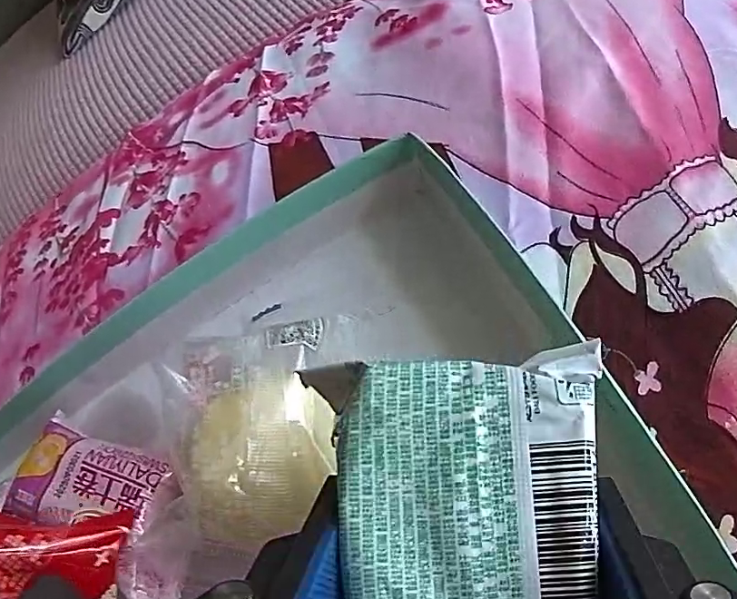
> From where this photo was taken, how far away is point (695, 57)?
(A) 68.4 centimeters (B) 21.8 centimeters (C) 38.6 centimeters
B
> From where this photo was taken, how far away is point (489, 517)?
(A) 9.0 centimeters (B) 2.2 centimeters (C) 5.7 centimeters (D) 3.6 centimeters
A
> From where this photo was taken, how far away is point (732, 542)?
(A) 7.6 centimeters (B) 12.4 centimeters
B
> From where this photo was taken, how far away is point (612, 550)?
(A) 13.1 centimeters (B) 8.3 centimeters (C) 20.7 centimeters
B
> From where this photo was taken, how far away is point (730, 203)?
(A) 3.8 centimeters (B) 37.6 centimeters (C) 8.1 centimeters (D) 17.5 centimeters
D
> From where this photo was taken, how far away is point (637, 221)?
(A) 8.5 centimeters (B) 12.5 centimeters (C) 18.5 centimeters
C
